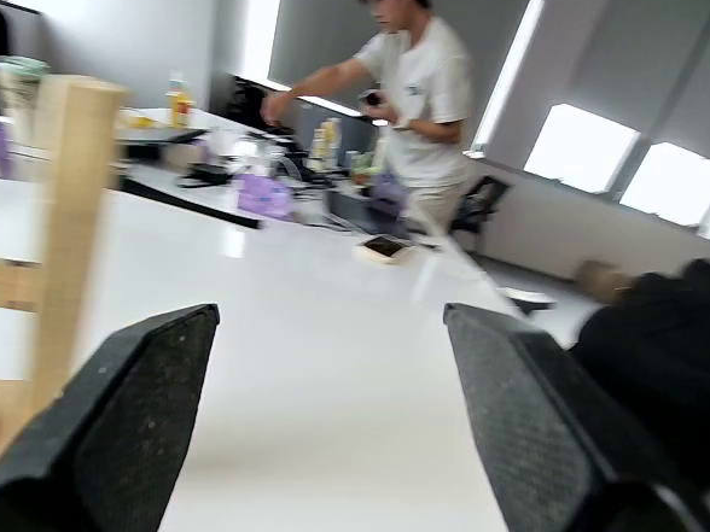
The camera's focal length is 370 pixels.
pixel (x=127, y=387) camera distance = 5.9 centimetres
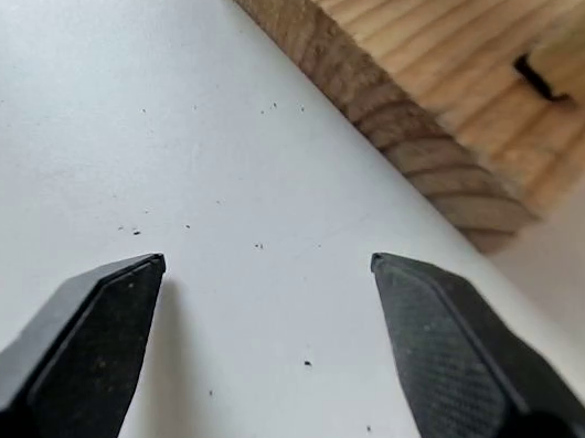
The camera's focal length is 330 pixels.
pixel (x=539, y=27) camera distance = 12.6 centimetres
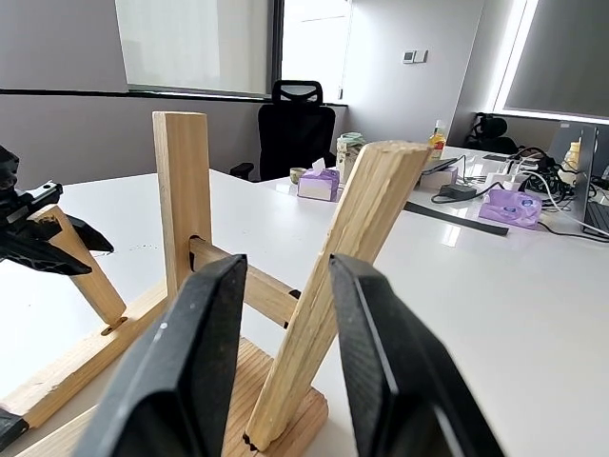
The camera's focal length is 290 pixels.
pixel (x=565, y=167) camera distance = 83.1 centimetres
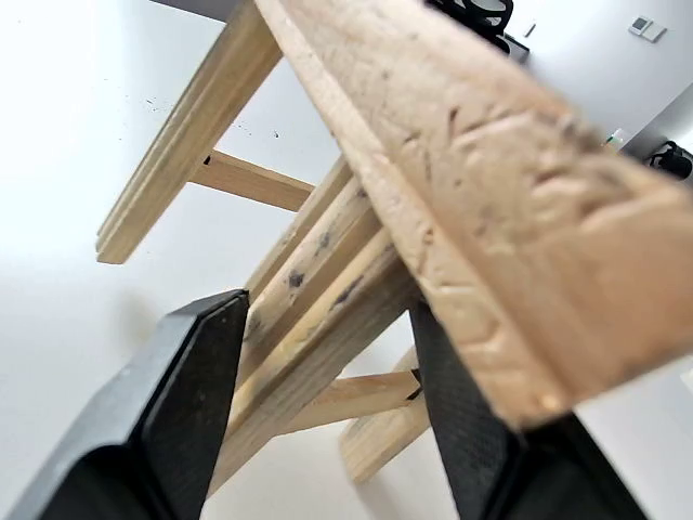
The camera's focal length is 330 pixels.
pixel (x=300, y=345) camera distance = 9.1 centimetres
